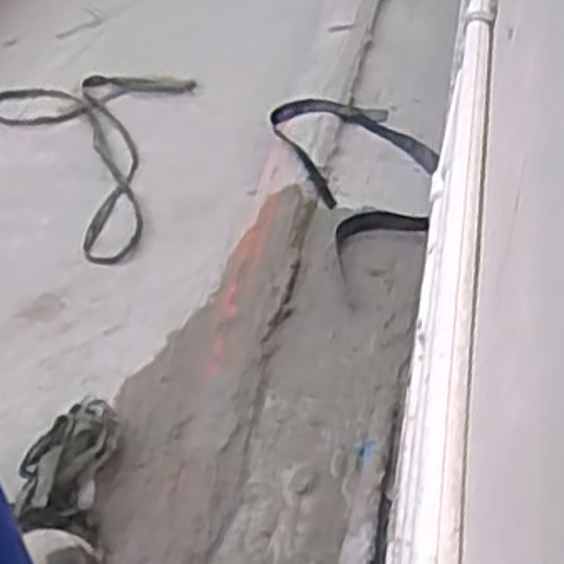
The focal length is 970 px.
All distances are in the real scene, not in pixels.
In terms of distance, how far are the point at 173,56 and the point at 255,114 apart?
8.38 inches

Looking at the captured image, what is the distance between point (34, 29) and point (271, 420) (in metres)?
0.800

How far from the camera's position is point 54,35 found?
1.405 meters

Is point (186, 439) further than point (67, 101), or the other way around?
point (67, 101)

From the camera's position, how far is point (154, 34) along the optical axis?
4.680ft

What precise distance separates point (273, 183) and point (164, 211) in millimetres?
132

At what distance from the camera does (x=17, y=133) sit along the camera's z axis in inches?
47.14

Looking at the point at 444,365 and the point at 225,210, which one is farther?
the point at 225,210

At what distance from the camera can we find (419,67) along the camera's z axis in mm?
1348

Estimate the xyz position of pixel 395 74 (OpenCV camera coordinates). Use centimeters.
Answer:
(15.9, -29.0, 133.8)

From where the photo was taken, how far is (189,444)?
863 millimetres

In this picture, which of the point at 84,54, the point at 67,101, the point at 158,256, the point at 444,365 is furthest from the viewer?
the point at 84,54

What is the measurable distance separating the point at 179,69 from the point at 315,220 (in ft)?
1.180

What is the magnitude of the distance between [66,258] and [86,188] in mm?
118

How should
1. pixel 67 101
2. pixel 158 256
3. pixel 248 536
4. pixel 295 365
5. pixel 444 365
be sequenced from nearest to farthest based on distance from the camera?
pixel 444 365 → pixel 248 536 → pixel 295 365 → pixel 158 256 → pixel 67 101

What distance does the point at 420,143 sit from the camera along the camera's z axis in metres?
1.218

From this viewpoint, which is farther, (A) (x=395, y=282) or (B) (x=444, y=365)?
(A) (x=395, y=282)

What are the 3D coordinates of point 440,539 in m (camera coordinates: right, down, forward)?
(0.080, 0.130, 0.492)

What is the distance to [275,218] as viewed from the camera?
42.78 inches

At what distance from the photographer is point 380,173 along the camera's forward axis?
117.7 centimetres

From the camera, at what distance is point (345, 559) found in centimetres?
74.8

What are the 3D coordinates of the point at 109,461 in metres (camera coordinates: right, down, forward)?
(-0.143, 0.149, 0.831)

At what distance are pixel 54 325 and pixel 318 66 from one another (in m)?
0.555
